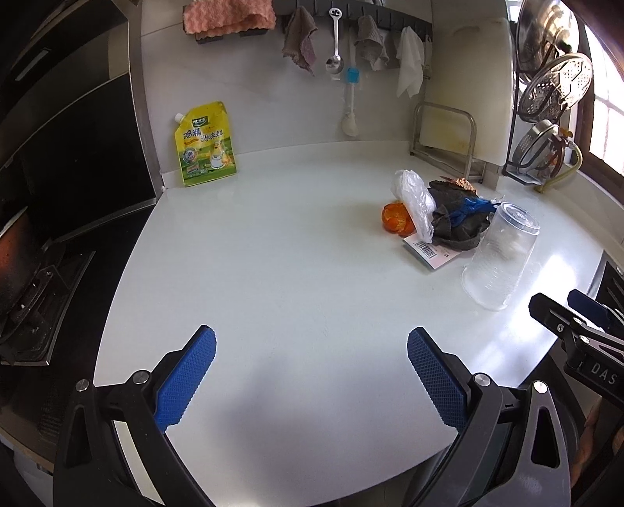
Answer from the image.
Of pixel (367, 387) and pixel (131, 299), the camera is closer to pixel (367, 387).
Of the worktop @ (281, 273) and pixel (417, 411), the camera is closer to pixel (417, 411).
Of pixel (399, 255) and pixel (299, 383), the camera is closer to pixel (299, 383).
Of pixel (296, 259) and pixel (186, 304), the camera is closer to pixel (186, 304).
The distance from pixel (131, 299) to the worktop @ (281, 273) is 7.1 in.
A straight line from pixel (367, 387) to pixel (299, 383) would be 1.9 in long.
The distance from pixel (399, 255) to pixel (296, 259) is 4.6 in.
